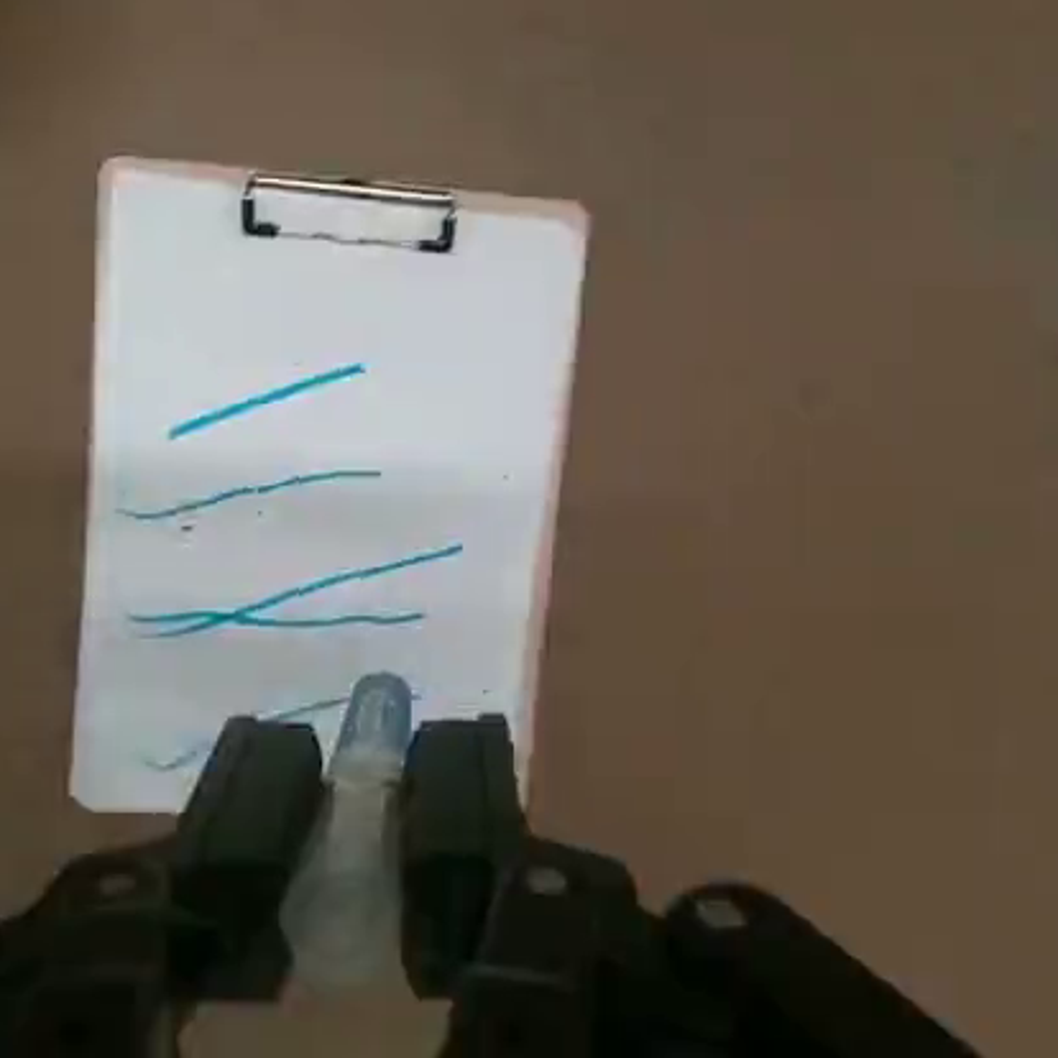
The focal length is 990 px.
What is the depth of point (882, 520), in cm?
51.3
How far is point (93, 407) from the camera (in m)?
0.45
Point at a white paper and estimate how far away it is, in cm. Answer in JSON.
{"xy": [384, 494], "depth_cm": 47.1}
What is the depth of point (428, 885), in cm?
10.9
